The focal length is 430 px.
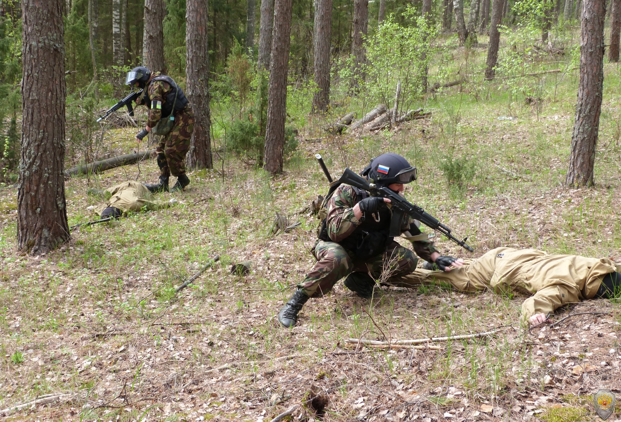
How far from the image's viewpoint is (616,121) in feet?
29.4

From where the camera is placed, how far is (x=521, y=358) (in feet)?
9.27

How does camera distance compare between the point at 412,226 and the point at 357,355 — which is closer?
the point at 357,355

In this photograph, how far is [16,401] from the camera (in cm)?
302

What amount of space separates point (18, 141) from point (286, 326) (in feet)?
27.2

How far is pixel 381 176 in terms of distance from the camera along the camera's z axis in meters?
3.95

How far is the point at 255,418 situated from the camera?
2.70 m

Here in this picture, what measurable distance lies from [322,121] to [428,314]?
8.35 metres

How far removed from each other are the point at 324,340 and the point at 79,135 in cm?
822

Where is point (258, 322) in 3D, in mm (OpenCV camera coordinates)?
(-485, 1052, 4059)

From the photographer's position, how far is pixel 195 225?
22.1 feet

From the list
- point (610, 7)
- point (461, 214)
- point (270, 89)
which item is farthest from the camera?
point (610, 7)

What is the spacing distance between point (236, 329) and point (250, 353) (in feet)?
1.53

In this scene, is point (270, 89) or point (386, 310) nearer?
point (386, 310)

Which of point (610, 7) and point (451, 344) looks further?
point (610, 7)

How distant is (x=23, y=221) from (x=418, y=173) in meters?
6.29

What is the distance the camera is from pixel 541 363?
2.73m

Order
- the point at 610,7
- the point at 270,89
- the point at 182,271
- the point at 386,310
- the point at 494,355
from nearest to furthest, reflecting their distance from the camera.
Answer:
1. the point at 494,355
2. the point at 386,310
3. the point at 182,271
4. the point at 270,89
5. the point at 610,7

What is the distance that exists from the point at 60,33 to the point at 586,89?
7.07 m

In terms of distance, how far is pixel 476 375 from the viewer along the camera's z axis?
269cm

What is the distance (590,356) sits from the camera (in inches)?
107

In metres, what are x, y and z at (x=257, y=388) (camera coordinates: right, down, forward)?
(-0.37, 1.23, 3.00)

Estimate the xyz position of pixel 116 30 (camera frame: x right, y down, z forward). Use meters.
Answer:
(-7.55, -7.03, 16.81)
